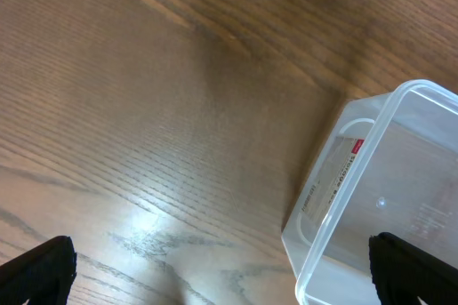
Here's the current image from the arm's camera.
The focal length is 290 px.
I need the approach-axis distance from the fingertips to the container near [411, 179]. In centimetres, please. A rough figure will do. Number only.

19

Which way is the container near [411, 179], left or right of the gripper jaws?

right

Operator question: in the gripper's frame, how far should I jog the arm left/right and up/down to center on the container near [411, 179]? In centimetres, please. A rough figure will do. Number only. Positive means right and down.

(19, 10)

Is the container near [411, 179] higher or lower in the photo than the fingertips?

higher

